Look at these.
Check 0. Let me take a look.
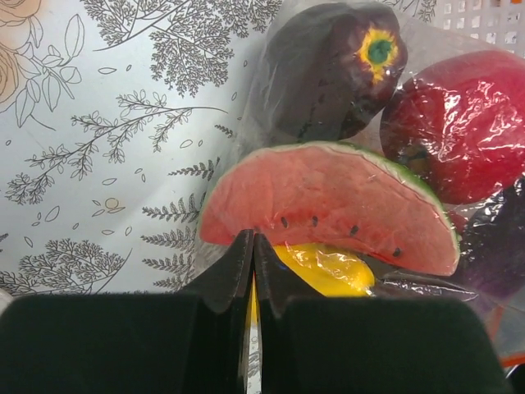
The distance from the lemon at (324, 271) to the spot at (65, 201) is 15 cm.
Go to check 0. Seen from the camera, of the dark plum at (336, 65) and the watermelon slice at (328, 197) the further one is the watermelon slice.
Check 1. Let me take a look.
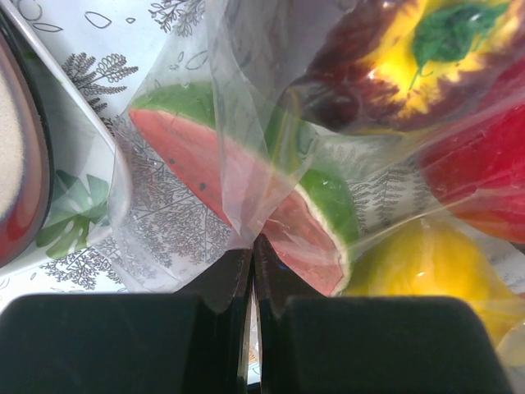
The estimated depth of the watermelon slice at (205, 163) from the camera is 13 cm.
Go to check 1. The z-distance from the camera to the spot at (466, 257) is 14 cm.
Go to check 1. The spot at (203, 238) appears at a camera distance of 19 cm.
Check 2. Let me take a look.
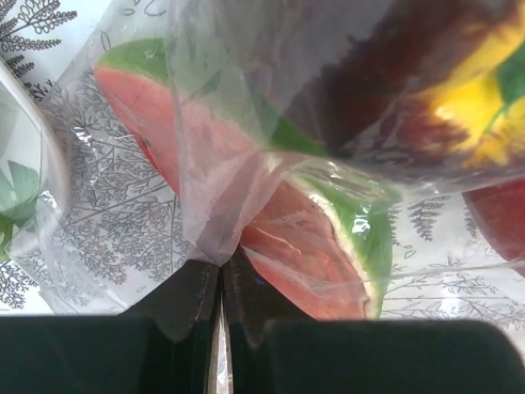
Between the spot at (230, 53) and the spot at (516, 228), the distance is 13 cm.
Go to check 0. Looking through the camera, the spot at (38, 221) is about 18 cm away.
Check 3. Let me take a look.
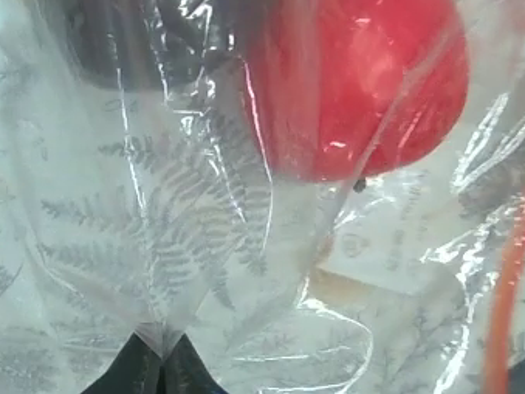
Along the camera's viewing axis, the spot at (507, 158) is 30 cm out.
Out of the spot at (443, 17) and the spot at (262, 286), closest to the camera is the spot at (443, 17).
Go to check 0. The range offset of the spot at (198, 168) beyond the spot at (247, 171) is 3 cm.
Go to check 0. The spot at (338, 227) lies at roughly 18 cm from the camera.
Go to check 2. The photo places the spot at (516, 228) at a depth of 17 cm.
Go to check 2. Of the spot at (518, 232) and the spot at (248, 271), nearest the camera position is the spot at (248, 271).
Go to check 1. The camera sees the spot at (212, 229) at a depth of 18 cm.
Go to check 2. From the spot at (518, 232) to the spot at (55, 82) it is 18 cm.
